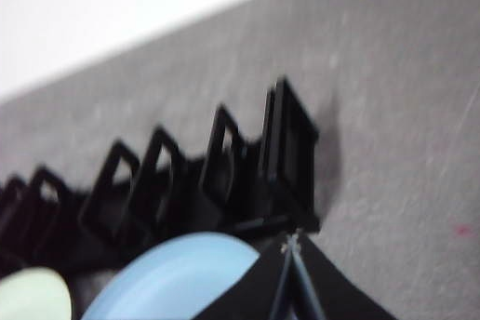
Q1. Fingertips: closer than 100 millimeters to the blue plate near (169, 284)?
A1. No.

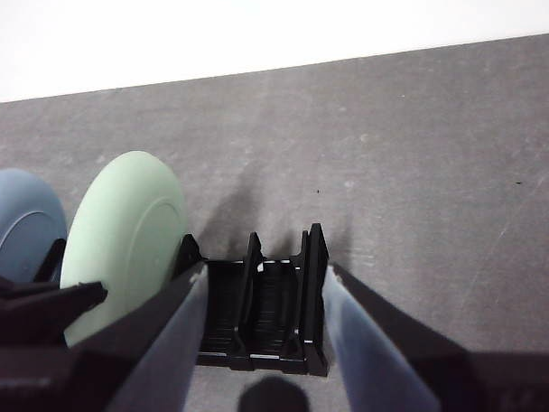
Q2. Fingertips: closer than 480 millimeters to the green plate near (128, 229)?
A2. Yes.

